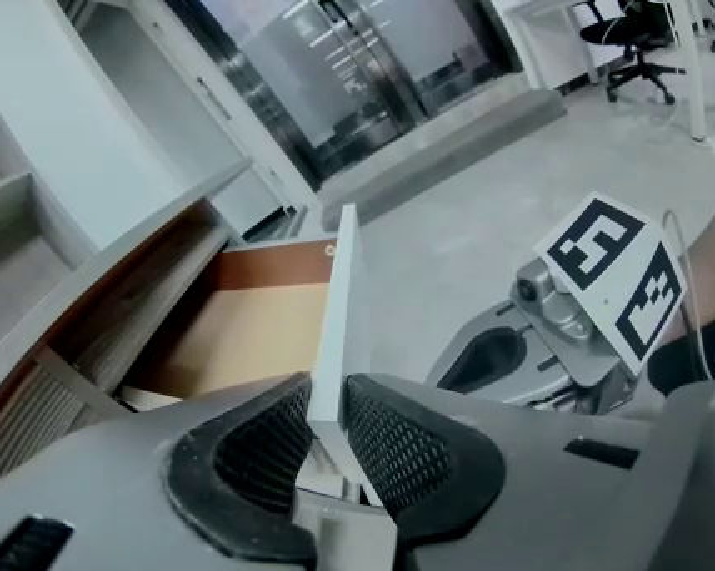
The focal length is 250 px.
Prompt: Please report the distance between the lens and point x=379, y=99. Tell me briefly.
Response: 155cm or so.

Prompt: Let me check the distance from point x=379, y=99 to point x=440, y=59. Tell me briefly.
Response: roughly 55cm

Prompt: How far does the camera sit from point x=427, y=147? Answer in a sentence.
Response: The camera is 166cm from point x=427, y=147.

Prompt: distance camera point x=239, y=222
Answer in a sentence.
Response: The depth is 186cm.

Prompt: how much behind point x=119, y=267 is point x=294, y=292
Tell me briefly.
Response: Something like 13cm.

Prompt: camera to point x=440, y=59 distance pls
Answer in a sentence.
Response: I'd say 137cm.

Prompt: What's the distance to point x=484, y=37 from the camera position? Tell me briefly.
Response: Estimated at 125cm.

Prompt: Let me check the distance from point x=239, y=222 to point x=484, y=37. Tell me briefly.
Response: Roughly 240cm in a straight line.

